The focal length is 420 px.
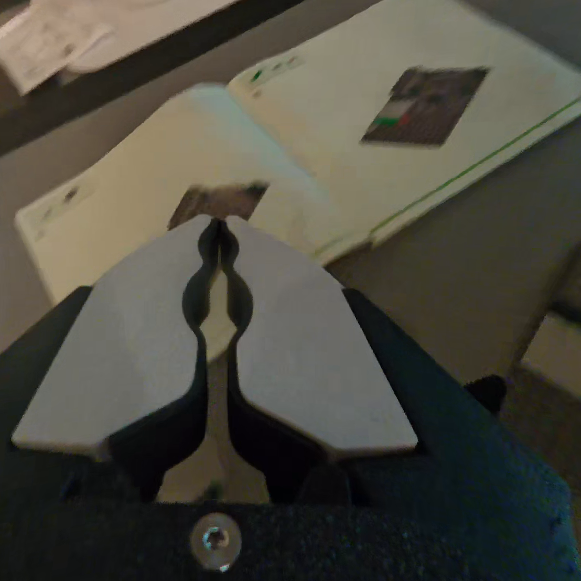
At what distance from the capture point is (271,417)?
0.230 feet

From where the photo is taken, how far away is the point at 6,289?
0.261 meters

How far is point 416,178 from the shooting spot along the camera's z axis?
0.286 metres

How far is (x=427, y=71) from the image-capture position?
322 mm

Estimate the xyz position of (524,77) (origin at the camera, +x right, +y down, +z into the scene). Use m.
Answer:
(0.160, -0.153, 0.317)

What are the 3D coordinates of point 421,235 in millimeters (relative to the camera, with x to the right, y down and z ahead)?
(77, -36, 275)

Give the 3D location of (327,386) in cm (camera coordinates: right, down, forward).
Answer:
(0.5, 1.6, 7.7)

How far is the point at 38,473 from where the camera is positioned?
0.057 m

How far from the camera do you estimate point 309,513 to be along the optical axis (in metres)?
0.056

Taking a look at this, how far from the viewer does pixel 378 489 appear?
0.211 feet

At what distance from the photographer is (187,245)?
0.348ft

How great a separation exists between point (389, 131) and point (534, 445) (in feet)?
0.662

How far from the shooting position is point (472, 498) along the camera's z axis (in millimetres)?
66
